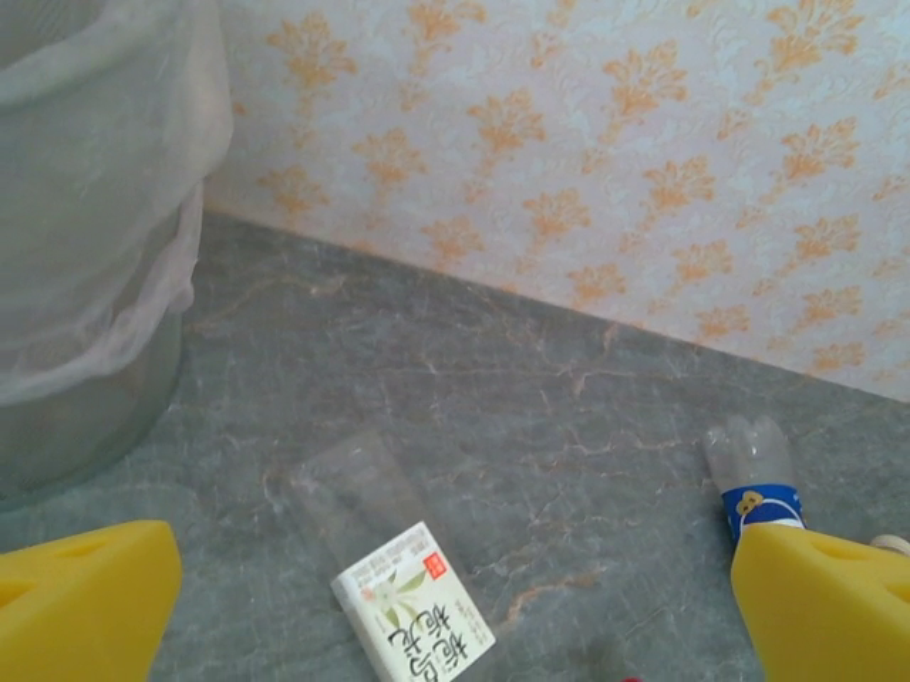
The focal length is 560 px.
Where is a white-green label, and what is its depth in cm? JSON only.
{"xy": [414, 613], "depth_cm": 31.3}
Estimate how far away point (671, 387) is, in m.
0.535
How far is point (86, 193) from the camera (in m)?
0.169
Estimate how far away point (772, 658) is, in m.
0.084
